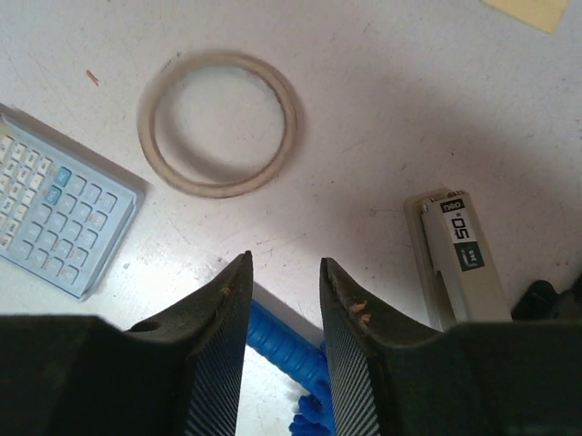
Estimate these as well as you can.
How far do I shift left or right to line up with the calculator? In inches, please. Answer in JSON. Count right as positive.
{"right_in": -5.4}
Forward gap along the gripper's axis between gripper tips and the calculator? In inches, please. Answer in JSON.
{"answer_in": 2.4}
